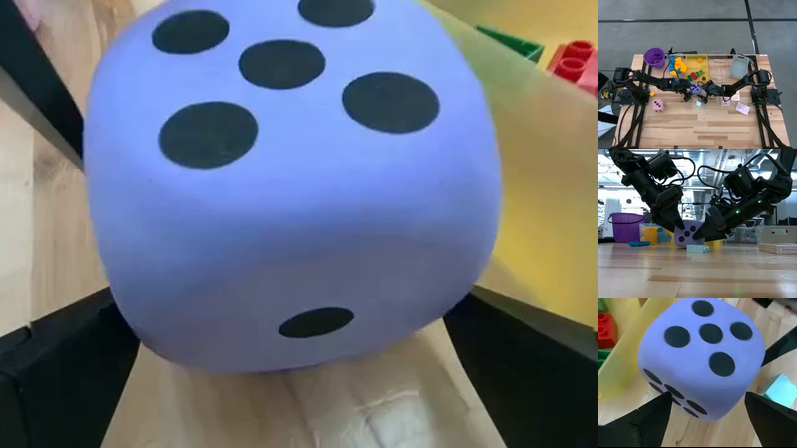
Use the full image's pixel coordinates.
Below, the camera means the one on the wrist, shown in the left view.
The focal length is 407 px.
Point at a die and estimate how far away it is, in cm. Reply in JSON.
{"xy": [289, 187], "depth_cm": 6.3}
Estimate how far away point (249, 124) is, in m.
0.068
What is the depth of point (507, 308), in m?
0.086
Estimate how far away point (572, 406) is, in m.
0.069
